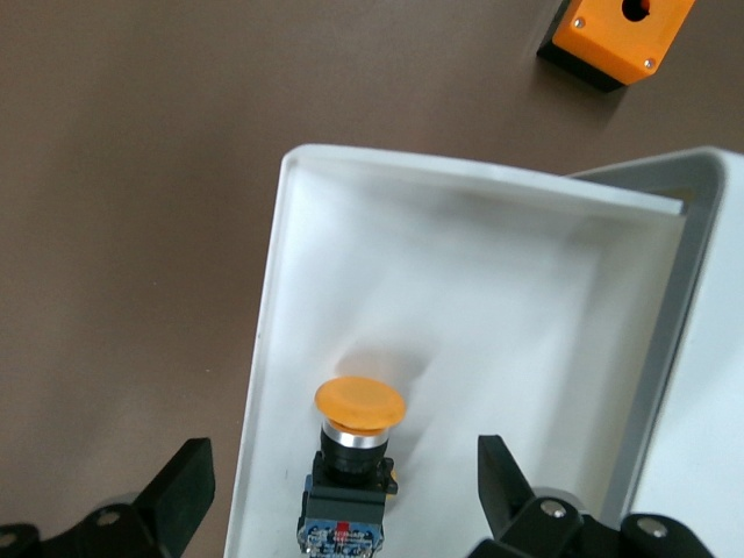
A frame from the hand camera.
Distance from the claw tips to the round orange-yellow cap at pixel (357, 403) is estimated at 0.023 m.
